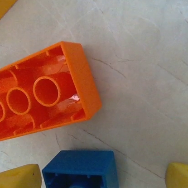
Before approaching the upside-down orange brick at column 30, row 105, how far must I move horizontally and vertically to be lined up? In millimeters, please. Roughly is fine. 33 millimetres to the left and 37 millimetres up to line up with the upside-down orange brick at column 30, row 105.
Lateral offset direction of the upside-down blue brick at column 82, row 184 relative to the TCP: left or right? Hmm, left.
